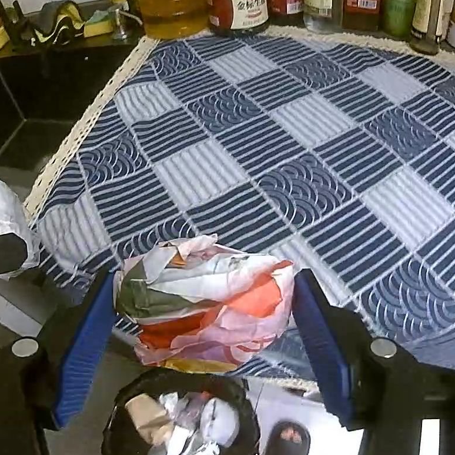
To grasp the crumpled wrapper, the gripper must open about 5.4 cm.
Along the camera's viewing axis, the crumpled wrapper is 10.0 cm out.
